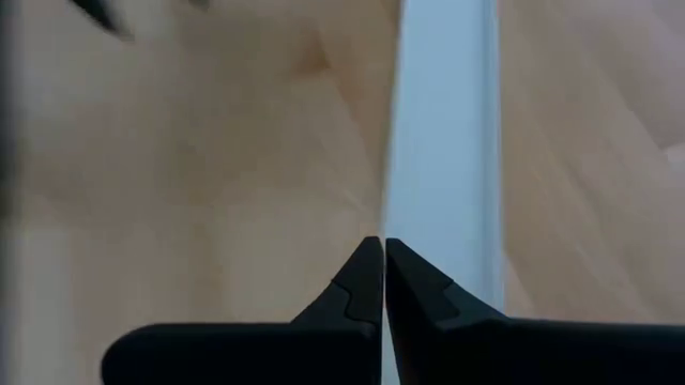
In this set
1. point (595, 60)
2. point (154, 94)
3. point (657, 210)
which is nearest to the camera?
point (657, 210)

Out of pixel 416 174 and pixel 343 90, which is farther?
pixel 343 90

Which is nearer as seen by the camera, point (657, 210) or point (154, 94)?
point (657, 210)

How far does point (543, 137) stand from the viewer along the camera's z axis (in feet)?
0.582

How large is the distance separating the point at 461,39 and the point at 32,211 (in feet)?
0.916

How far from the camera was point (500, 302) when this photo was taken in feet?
0.511

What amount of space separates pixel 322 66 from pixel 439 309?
0.595 feet

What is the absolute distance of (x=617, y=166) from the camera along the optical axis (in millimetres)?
167

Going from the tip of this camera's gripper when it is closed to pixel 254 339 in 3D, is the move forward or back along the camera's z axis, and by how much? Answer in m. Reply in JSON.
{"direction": "back", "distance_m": 0.074}

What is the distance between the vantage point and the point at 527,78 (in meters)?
0.189

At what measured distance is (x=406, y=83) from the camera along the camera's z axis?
200 millimetres

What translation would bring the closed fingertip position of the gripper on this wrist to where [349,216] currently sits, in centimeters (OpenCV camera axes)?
(-0.7, -0.7, 7.0)

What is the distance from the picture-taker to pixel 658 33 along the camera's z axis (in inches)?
7.34

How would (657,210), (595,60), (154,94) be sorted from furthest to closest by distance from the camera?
(154,94) → (595,60) → (657,210)

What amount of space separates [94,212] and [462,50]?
0.775ft

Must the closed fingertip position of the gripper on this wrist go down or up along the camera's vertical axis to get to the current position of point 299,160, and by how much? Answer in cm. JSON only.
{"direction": "up", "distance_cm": 3.7}

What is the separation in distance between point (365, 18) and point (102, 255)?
211mm

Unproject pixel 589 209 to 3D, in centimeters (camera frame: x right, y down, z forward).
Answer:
(11.6, 0.7, 16.3)

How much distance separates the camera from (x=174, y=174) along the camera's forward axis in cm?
20.4

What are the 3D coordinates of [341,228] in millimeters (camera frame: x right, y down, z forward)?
(-1, 18, 178)

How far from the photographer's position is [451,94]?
0.634 feet

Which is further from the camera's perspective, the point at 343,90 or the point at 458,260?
the point at 343,90

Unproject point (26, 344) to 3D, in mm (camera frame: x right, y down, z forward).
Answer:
(-169, 81, 184)

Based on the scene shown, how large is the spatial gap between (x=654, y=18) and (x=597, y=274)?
149 mm

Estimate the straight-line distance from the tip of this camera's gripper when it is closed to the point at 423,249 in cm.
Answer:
6.6

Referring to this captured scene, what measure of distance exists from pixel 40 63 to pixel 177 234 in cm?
18.5

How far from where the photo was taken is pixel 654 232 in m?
0.156
